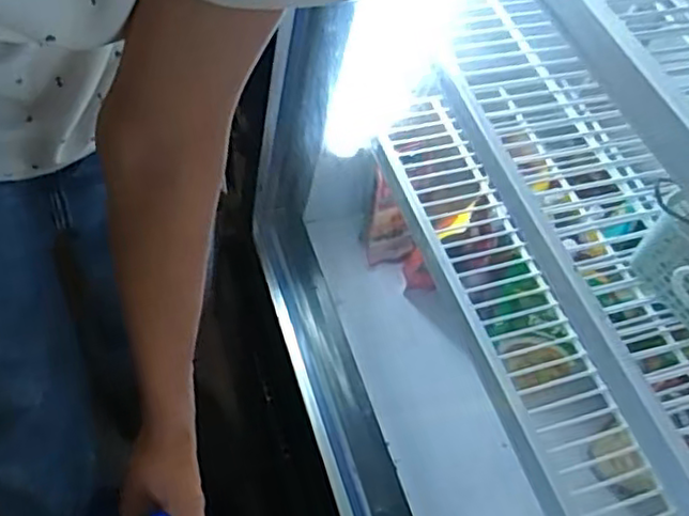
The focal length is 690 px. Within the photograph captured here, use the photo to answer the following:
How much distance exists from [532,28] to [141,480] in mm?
518

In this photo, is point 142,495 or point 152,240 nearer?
point 152,240

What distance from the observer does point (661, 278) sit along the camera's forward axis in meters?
0.513

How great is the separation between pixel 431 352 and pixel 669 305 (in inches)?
17.85

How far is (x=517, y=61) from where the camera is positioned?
0.667 m

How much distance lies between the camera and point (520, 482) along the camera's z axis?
2.843 feet

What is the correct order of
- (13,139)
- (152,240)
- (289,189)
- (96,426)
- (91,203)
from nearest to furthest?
(152,240) → (13,139) → (91,203) → (289,189) → (96,426)

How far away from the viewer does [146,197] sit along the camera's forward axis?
35.1cm

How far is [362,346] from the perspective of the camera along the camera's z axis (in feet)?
3.031

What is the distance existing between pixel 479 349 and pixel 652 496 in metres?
0.179

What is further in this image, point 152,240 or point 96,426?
point 96,426

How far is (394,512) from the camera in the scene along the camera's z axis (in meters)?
0.830

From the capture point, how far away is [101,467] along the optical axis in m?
1.095

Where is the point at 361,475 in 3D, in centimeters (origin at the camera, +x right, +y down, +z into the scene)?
(1.4, 24.3, 83.9)

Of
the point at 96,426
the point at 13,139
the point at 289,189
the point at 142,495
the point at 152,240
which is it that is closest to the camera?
the point at 152,240

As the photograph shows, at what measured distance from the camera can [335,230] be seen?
3.269 ft

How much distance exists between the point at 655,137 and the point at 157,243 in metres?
0.279

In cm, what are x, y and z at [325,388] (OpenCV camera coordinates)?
(-2.7, 15.5, 87.7)

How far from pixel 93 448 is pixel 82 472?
3.6 centimetres

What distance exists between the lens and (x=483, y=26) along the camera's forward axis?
2.285ft

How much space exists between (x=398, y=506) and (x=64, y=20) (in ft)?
2.264

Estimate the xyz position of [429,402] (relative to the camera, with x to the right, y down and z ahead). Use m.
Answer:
(0.101, 0.173, 0.905)
